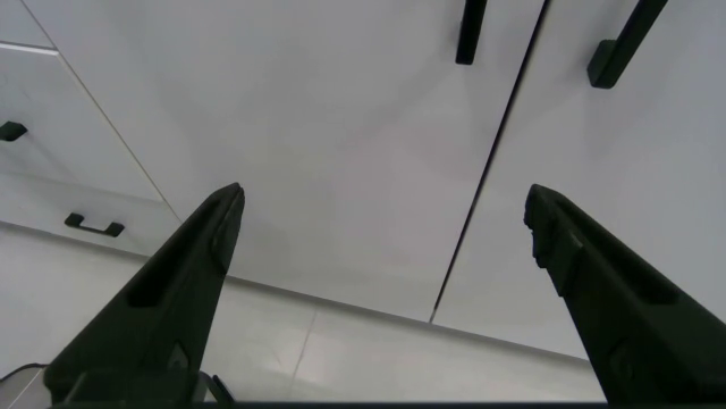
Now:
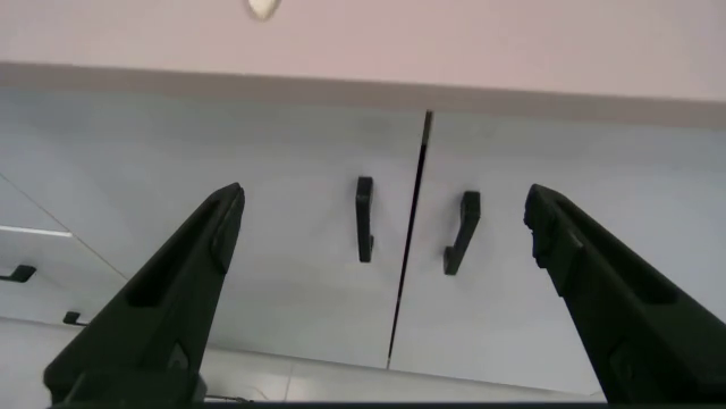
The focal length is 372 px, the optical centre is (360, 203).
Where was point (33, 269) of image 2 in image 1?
[23, 129]
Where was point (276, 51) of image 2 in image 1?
out of view
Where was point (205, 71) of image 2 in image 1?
out of view
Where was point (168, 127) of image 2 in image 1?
out of view
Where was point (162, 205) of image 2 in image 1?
out of view
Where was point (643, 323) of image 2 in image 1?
on the gripper
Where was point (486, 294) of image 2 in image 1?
[617, 180]
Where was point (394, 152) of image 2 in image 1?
out of view
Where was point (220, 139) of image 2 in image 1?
out of view
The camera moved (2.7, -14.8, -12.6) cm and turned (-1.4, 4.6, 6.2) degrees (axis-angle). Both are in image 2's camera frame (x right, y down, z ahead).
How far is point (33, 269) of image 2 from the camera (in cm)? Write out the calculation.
Same point in image 1: (23, 129)
Lens distortion: small
Without the rotation = (23, 129) rotated by (1.4, -4.6, -6.2) degrees = (-45, 155)
Disparity in y = 155 - 269 = -114 px
Pixels from centre = 155 - 203 = -48 px
Depth = (focal length * move down - pixels from centre * move ahead) / disparity = (372 * (-14.8) - (-48) * (-12.6)) / (-114) = (-5505.6 - 604.8) / (-114) = -6110.4 / (-114) = 53.6 cm
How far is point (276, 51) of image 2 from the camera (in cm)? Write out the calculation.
Same point in image 1: out of view, so can't triangulate
Estimated depth ~ 22.1 cm
